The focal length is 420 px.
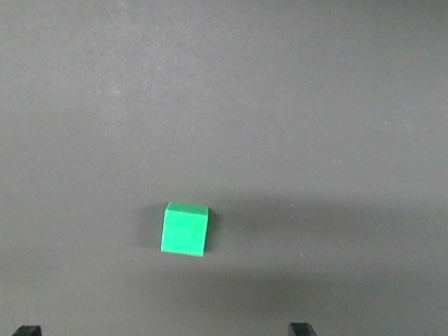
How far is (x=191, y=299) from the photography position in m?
0.38

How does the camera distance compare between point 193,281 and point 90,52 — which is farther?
point 193,281

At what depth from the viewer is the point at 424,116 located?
0.37m

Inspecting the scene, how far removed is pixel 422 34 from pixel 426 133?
82 millimetres

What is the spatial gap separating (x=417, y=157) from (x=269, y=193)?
131 millimetres

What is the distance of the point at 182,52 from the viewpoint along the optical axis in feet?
1.18

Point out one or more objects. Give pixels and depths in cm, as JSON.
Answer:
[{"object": "green cube", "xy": [185, 228], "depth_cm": 34.0}]

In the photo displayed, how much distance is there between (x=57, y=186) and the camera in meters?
0.37

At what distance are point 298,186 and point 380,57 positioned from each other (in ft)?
0.42

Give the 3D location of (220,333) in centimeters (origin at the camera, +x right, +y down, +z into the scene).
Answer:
(-0.4, 15.5, 38.7)

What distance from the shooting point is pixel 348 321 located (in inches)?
15.36

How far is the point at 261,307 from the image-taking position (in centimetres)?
38.6

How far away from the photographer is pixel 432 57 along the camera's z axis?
14.49 inches

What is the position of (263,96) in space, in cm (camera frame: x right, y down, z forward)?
(3.3, -6.1, 36.6)

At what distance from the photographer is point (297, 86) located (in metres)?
0.37

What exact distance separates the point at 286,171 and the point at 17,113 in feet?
0.79

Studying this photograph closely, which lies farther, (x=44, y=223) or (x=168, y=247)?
(x=44, y=223)
